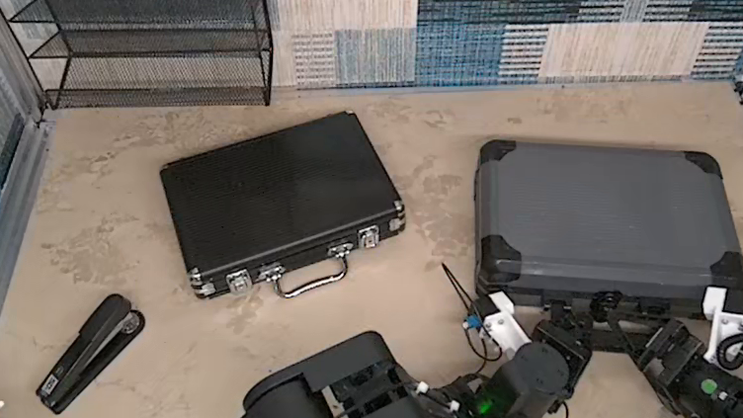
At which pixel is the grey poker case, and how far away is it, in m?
(644, 228), 0.938 m
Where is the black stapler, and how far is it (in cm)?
(106, 336), 92.3 cm
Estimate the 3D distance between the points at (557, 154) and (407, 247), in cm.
24.0
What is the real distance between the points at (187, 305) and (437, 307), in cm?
32.8
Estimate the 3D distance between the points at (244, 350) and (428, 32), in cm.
56.8
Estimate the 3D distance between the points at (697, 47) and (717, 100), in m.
0.09
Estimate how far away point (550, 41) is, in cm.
121.7
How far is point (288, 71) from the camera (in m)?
1.23
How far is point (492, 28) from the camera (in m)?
1.19
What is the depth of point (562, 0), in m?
1.15
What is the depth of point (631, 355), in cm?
80.8
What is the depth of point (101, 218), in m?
1.08
